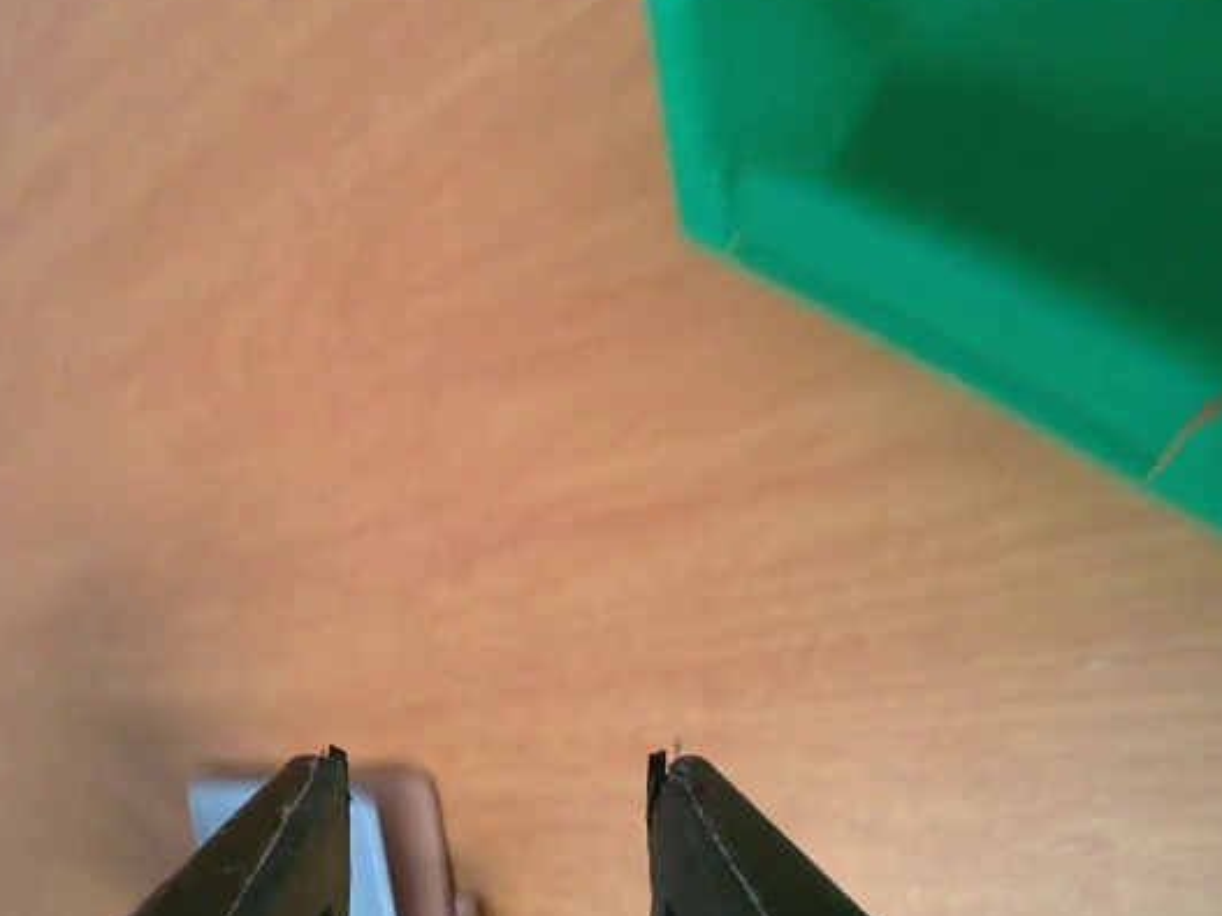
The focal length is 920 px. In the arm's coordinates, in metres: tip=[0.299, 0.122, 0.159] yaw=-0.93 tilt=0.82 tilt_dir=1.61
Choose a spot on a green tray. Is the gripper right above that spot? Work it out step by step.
Green tray: at (965, 135)
Where the gripper would land: (930, 614)
Error right in the picture ≈ 0.009 m
Error up in the picture ≈ 0.103 m
Picture right, in the arm's axes = (cos(yaw), sin(yaw)) = (cos(-0.93), sin(-0.93)) = (0.598, -0.802)
Picture up, in the arm's axes = (-sin(yaw), cos(yaw)) = (0.802, 0.598)
Move = error right * picture right + error up * picture up = 0.009 * (0.598, -0.802) + 0.103 * (0.802, 0.598) = (0.088, 0.054) m
Target = tip + move = (0.299, 0.122) + (0.088, 0.054) = (0.387, 0.176) m
Distance to move = sqrt(0.088^2 + 0.054^2) = 0.103 m
Lined up (within 0.02 m)? 0.103 >= 0.02, so no
